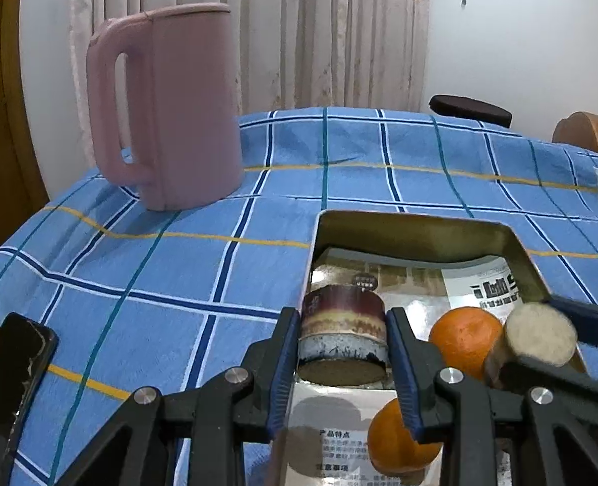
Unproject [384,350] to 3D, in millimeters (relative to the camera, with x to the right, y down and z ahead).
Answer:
(29, 38, 101)

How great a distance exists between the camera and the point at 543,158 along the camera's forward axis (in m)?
0.341

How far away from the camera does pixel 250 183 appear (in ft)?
1.198

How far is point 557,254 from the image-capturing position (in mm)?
228

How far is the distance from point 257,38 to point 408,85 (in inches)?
58.16

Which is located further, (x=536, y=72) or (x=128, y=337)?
(x=536, y=72)

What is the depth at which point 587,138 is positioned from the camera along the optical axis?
3.100ft

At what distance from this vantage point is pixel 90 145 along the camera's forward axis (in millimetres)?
661

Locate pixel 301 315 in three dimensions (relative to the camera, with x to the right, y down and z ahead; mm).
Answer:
(1, 29, 120)

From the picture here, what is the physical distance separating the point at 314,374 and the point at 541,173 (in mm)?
442

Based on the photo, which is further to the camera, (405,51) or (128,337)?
(405,51)

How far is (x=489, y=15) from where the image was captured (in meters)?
1.599

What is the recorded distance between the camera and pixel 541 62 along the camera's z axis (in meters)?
1.538

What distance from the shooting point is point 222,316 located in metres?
0.199

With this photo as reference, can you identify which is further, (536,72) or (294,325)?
(536,72)

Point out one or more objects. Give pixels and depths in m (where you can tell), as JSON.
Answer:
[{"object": "shallow metal tray", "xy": [417, 224], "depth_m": 0.214}, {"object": "tall pink jug", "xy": [167, 105], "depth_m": 0.262}, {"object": "short round tin", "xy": [342, 325], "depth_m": 0.103}, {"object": "black phone", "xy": [3, 399]}]

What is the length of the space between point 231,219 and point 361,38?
64.41 inches

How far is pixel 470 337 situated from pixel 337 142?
31.6 cm
